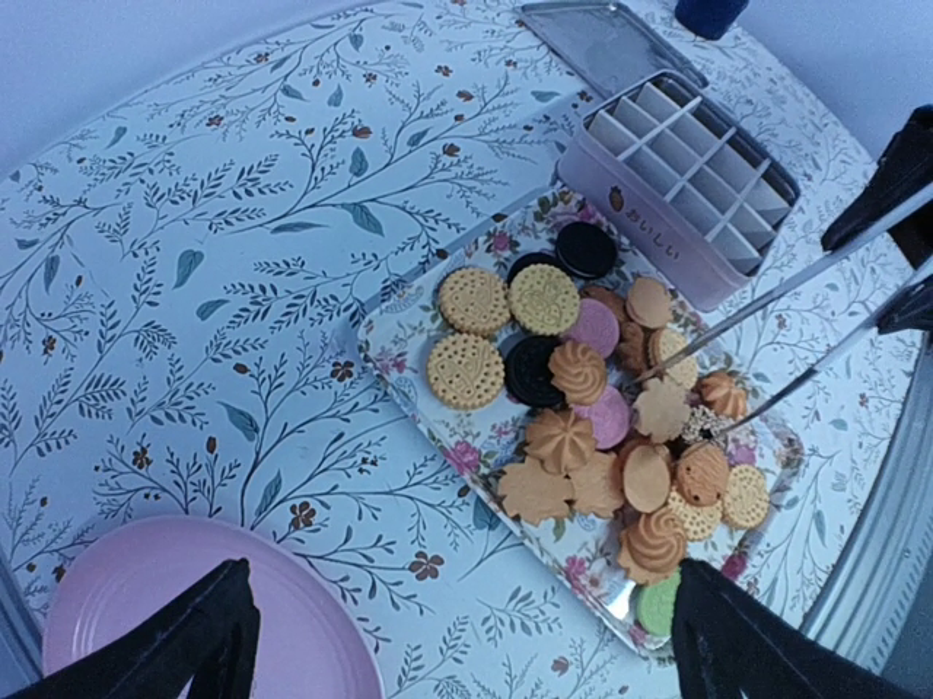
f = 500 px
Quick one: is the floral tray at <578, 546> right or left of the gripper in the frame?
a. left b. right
b. right
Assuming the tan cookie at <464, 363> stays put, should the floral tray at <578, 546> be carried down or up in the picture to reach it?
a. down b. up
b. up
